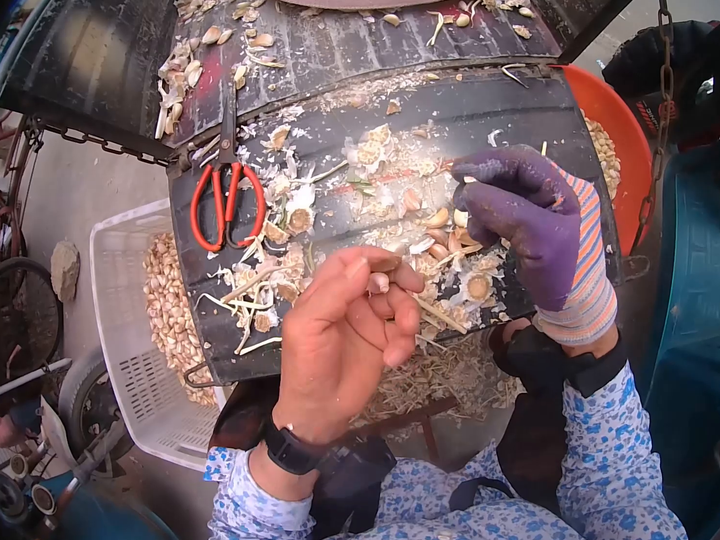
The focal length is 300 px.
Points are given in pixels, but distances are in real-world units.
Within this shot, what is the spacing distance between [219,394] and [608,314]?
20.40 inches

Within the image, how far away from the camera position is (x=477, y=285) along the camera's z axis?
279 mm

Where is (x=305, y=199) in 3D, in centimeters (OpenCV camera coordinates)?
(-5.5, -7.1, 29.4)

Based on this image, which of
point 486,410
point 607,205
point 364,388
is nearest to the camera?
point 364,388

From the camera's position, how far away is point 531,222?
5.43 inches

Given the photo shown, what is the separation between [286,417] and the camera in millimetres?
182

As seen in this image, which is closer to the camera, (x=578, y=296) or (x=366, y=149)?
(x=578, y=296)

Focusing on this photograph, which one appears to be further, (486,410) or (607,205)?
(486,410)

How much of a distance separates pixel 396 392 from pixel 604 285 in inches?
24.42

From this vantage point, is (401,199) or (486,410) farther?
(486,410)

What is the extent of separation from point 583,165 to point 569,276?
23.5 cm

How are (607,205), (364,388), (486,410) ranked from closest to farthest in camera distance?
(364,388) < (607,205) < (486,410)

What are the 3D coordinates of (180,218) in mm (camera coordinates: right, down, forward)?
(-227, -64, 323)

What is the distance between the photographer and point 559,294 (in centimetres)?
14.0

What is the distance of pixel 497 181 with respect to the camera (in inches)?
6.27

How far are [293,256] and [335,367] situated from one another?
0.150 m

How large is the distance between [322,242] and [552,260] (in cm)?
22.0

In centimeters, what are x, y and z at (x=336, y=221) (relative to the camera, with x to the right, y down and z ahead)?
(-2.4, -4.9, 29.8)

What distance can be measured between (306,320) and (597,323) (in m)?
0.179

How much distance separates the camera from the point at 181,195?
324 millimetres

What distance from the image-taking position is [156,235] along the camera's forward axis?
2.155 ft

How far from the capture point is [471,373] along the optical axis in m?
0.677

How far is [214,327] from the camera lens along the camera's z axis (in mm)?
326
